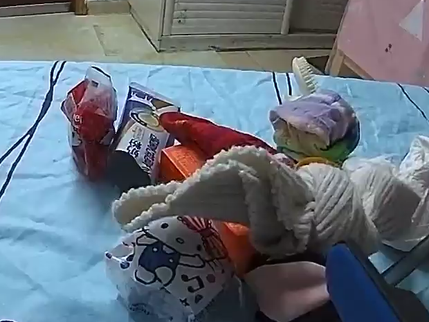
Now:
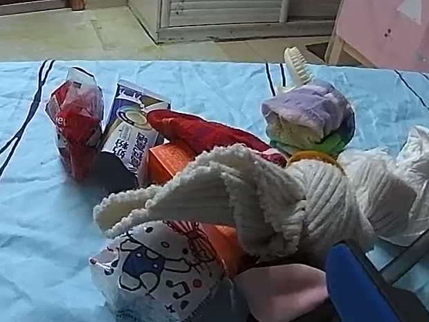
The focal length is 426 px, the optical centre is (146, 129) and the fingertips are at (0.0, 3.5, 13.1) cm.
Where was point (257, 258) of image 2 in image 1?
[267, 256]
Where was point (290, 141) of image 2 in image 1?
[296, 147]
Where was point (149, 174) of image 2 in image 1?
[161, 174]
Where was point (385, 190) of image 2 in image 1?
[390, 195]
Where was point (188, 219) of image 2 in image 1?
[202, 217]
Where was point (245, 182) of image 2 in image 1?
[260, 181]
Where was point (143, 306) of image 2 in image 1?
[157, 300]
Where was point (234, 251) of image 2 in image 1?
[244, 250]
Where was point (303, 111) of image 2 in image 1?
[310, 118]
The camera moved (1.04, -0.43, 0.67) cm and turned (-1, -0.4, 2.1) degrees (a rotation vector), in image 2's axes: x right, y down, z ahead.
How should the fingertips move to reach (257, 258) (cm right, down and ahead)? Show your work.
Same point in image 1: (267, 256)
Lens distortion: too large to triangulate
Estimated depth ≈ 18.9 cm
Right of the camera ≈ 5.2 cm
Down from the camera ≈ 6.1 cm
Offset = (right, down, depth) - fingertips = (5.2, 6.1, 18.9) - (0.0, 3.5, 13.1) = (5.2, 2.6, 5.8) cm
Between the fingers? no
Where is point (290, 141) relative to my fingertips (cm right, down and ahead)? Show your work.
Same point in image 1: (296, 147)
Lens distortion: too large to triangulate
Estimated depth ≈ 28.7 cm
Right of the camera ≈ 10.1 cm
Down from the camera ≈ 0.9 cm
Offset = (right, down, depth) - fingertips = (10.1, 0.9, 28.7) - (0.0, 3.5, 13.1) = (10.1, -2.6, 15.6) cm
Between the fingers? no
